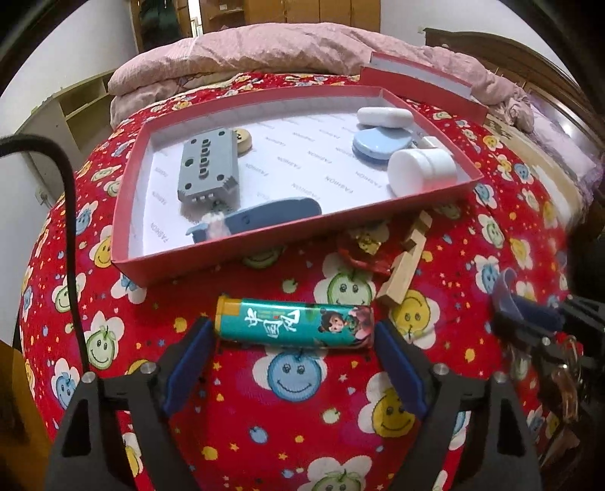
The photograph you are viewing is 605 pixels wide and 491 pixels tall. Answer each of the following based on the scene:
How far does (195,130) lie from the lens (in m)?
0.20

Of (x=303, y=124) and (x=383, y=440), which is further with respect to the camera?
(x=303, y=124)

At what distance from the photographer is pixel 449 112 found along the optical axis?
307 mm

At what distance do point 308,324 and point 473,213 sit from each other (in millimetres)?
184

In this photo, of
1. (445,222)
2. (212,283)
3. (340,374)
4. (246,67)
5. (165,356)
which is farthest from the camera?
(246,67)

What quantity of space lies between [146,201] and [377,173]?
0.19 metres

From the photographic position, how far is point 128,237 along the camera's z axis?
0.12m

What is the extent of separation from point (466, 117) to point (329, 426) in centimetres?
52.2

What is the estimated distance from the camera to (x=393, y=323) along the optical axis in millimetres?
116

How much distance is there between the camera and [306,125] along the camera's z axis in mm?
206

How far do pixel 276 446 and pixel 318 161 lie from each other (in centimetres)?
19.5

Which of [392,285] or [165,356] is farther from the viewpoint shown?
[392,285]

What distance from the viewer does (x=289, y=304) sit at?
112mm

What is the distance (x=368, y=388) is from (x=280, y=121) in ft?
0.79

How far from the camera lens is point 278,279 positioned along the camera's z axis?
0.13 m

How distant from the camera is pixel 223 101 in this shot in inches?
7.38

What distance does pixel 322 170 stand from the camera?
0.558 feet

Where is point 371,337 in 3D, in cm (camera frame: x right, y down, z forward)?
(3.9, 3.9, 10.6)

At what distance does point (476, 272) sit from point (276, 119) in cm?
23.4

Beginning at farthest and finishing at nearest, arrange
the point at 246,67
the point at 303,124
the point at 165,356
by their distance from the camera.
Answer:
1. the point at 246,67
2. the point at 303,124
3. the point at 165,356

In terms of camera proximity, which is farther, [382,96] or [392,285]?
[382,96]

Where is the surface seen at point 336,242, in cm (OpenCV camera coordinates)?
(2.4, -0.9, 12.6)

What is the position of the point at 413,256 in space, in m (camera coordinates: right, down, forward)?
(0.071, -0.001, 0.124)
